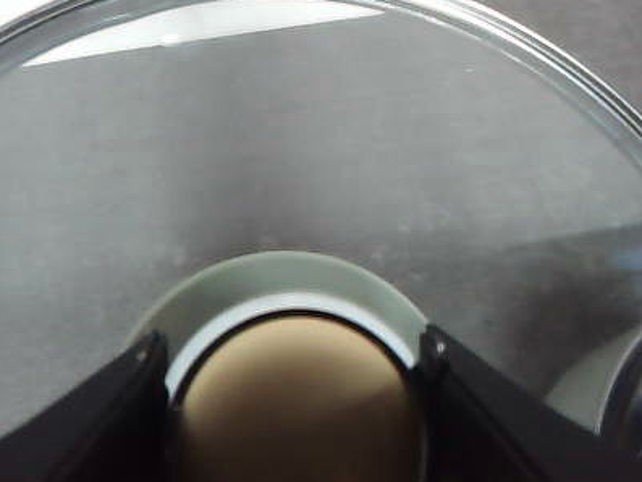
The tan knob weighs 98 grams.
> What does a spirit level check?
A spirit level checks whether a surface is level or upright.
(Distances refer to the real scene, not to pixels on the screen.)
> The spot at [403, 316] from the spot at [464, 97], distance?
52.1 cm
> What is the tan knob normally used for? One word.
Lifting
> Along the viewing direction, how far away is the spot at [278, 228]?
56.3 cm
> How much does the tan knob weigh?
The tan knob weighs 98 grams.
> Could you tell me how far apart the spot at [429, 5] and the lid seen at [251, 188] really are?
40.6 cm
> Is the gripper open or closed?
Partly open
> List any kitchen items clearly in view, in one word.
Lid
